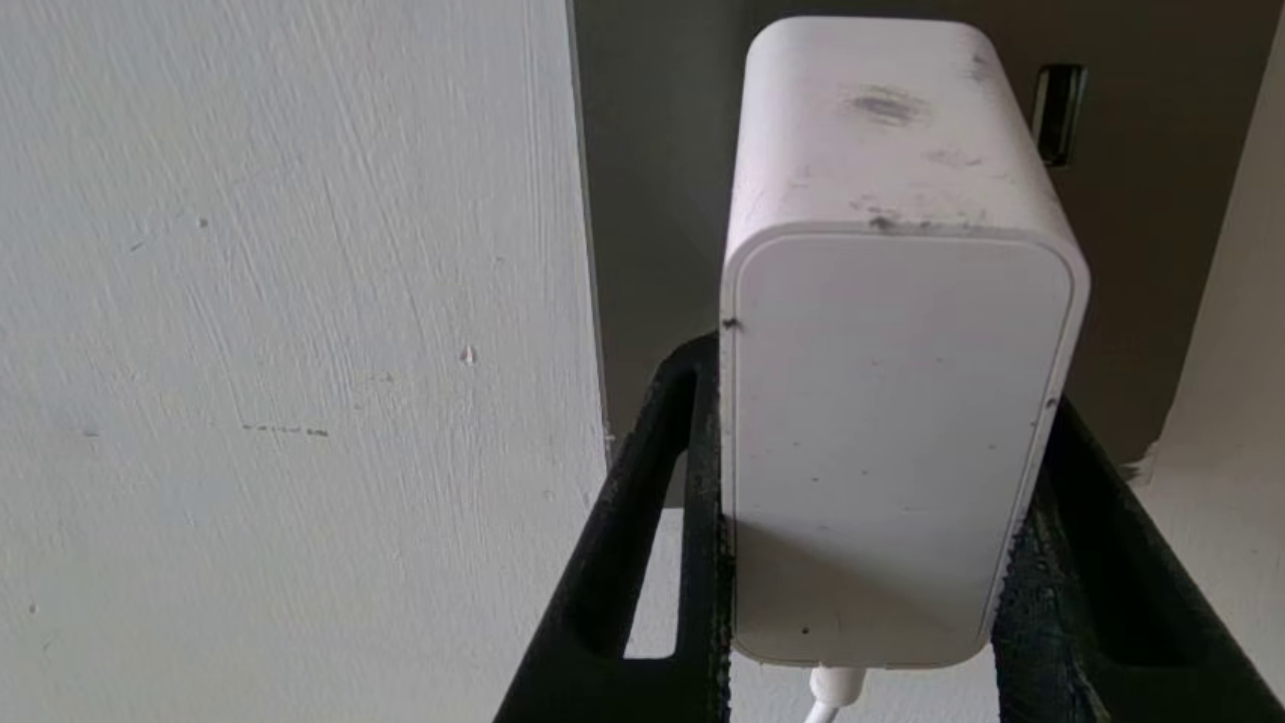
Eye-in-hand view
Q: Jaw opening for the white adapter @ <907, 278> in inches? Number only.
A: 1.2
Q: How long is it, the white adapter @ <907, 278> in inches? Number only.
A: 3.0
